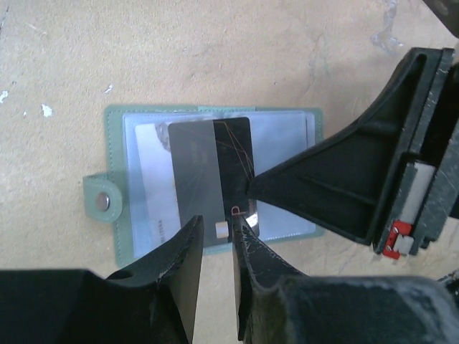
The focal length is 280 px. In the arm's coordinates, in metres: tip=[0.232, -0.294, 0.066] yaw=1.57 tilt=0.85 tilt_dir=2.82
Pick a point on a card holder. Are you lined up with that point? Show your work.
Card holder: pixel (105, 190)
Spot straight below the gripper: (198, 208)
Error right in the picture ≈ -0.057 m
Error up in the picture ≈ 0.015 m
Picture right, in the arm's axes = (cos(yaw), sin(yaw)) = (cos(1.57), sin(1.57)) = (0.001, 1.000)
Picture up, in the arm's axes = (-sin(yaw), cos(yaw)) = (-1.000, 0.001)
Move = error right × picture right + error up × picture up = -0.057 × (0.001, 1.000) + 0.015 × (-1.000, 0.001) = (-0.015, -0.057) m
Target = tip + move = (0.232, -0.294) + (-0.015, -0.057) = (0.217, -0.351) m
Distance to move = √((-0.015)² + (-0.057)²) = 0.059 m
Lined up (within 0.02 m)? 0.059 ≥ 0.02, so no
